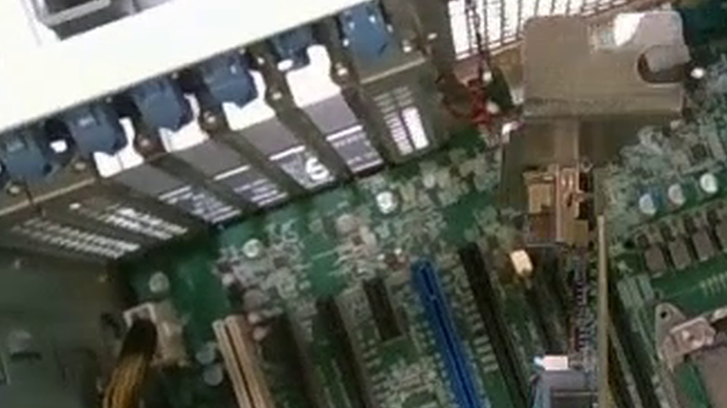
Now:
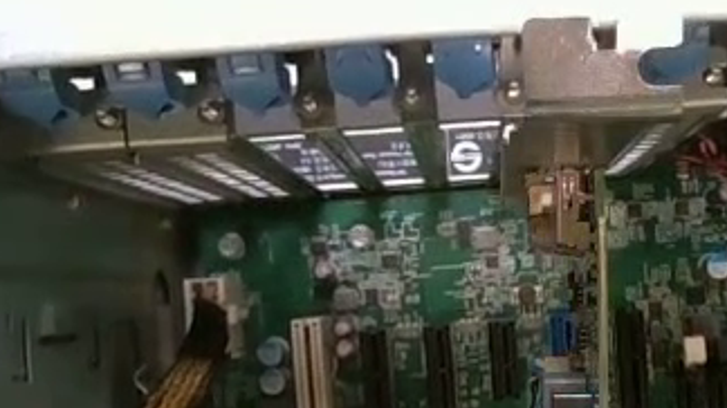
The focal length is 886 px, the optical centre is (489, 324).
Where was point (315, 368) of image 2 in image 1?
[241, 355]
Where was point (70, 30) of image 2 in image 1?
out of view
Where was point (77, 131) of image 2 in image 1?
out of view
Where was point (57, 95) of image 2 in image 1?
out of view
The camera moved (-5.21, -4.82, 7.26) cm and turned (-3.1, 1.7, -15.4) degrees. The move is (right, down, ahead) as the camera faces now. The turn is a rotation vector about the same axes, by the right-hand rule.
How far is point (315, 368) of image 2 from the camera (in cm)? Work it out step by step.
Same point in image 1: (241, 355)
Lens distortion: small
Without the rotation = (241, 355) rotated by (3.1, -1.7, 15.4) degrees = (219, 236)
Parallax in y = 236 - 368 = -132 px
Pixels from centre = 236 - 324 = -88 px
Depth = (focal length * move down - pixels from centre * move ahead) / parallax = (886 * (-4.82) - (-88) * 7.26) / (-132) = (-4270.52 - (-638.88)) / (-132) = -3631.64 / (-132) = 27.5 cm
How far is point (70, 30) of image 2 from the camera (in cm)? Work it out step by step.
Same point in image 1: out of view, so can't triangulate
Depth by eye: about 13.3 cm
